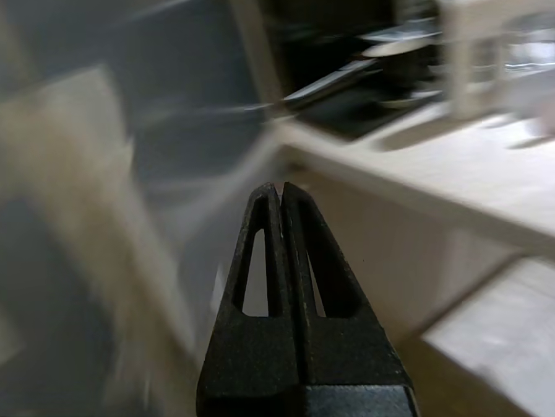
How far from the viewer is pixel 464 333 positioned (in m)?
1.359

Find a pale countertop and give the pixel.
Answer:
(497, 182)

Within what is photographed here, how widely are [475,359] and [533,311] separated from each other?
285 mm

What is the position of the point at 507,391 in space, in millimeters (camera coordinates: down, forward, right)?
(511, 1163, 640)

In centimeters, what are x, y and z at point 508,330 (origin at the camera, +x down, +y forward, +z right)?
(39.1, 133.5, 73.6)

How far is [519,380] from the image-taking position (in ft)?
3.886

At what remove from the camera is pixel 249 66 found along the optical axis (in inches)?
26.69

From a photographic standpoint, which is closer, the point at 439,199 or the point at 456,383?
the point at 439,199

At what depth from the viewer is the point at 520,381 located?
1180 millimetres

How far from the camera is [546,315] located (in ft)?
4.428

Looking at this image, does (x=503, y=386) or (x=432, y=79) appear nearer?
(x=432, y=79)

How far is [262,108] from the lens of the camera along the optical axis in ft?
2.335

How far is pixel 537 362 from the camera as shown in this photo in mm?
1218

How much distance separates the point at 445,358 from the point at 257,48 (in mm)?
1120

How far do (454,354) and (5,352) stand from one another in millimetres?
1240

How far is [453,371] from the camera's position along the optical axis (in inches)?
49.14

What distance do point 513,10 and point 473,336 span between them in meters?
1.069

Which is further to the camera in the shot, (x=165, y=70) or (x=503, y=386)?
(x=503, y=386)
